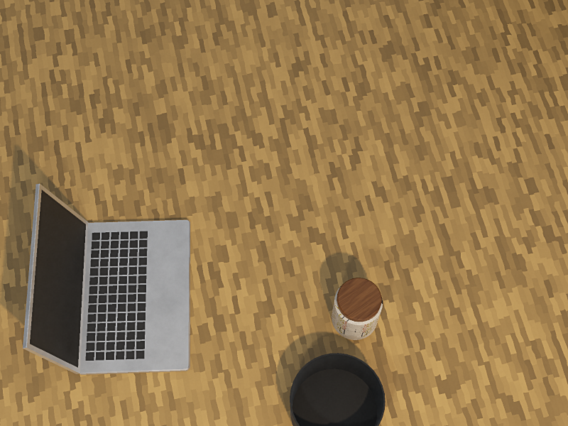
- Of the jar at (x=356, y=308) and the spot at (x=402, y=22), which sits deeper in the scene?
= spot at (x=402, y=22)
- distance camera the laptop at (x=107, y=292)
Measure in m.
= 1.82
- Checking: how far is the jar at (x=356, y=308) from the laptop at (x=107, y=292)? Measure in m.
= 0.49
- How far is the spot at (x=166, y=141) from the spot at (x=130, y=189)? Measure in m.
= 0.13
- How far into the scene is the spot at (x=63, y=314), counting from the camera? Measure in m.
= 1.73
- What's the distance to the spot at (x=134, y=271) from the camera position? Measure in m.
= 1.84
